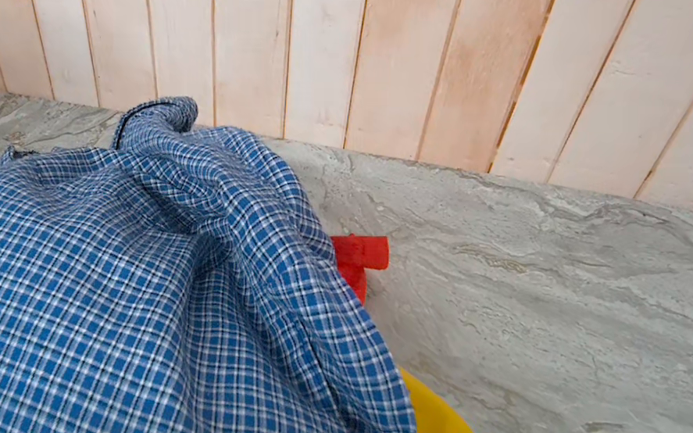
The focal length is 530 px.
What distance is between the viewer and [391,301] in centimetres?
40.8

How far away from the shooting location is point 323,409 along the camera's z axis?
205mm

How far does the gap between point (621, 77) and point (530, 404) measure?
10.27 inches

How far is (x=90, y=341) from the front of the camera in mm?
162

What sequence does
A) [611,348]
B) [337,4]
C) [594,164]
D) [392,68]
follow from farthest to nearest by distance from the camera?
[594,164], [392,68], [337,4], [611,348]

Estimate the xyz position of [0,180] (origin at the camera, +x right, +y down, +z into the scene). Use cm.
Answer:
(-15.2, -1.5, 20.1)

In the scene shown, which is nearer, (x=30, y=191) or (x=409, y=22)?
(x=30, y=191)

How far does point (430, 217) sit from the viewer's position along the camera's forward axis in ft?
1.56

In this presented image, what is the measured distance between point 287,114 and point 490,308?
0.26m

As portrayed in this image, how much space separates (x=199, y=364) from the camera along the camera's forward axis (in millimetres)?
188

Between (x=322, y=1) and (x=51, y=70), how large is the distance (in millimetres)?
323

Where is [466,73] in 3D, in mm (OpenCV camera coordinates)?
(95, -116, 496)

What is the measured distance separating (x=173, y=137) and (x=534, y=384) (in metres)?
0.28

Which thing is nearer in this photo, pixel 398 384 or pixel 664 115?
pixel 398 384

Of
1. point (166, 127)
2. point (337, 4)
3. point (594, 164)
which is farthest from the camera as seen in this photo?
point (594, 164)

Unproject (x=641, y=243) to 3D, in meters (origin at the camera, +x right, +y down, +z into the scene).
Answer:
(0.219, 0.020, 0.485)

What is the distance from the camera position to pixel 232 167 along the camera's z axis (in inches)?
9.05

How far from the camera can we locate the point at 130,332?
0.17m

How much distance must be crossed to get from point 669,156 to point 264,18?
1.176 feet

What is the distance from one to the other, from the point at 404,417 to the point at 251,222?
87mm

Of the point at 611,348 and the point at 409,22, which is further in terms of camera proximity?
the point at 409,22

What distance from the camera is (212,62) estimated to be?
515 mm

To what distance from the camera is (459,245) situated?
45.8cm
